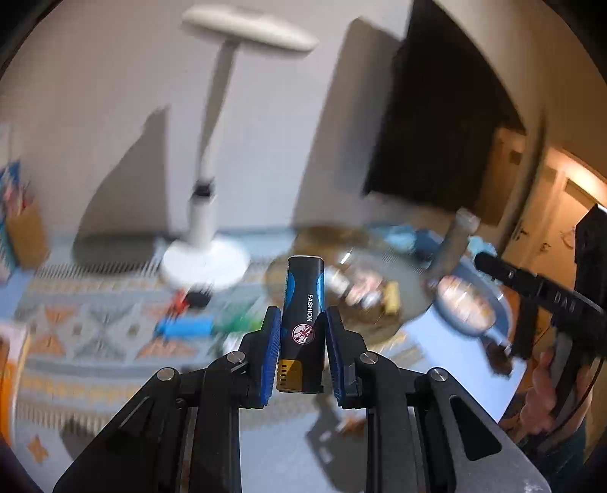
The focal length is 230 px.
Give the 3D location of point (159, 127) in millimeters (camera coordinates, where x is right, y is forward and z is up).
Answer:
(-248, 311, 222)

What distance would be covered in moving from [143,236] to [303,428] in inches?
17.59

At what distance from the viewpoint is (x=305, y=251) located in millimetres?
448

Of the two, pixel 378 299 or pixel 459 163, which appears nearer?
pixel 378 299

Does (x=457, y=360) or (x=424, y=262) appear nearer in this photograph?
(x=457, y=360)

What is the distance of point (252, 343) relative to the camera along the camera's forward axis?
0.291ft

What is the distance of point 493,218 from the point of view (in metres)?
0.787

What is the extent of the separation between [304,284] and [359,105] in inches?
18.60

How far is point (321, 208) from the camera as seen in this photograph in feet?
1.803

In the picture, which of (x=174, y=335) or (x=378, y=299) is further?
(x=378, y=299)

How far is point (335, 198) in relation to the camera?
1.799ft

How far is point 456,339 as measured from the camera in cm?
37.0

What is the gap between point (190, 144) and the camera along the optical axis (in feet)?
1.164

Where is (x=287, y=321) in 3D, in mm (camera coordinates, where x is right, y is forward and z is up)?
(-7, 116, -35)

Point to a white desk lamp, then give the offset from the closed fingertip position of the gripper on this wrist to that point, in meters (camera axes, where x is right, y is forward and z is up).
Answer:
(205, 262), offset (-0.165, 0.249, 0.019)

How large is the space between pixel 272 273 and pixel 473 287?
0.528 meters

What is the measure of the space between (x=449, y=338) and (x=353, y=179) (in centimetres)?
42.0

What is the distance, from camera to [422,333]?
374 millimetres
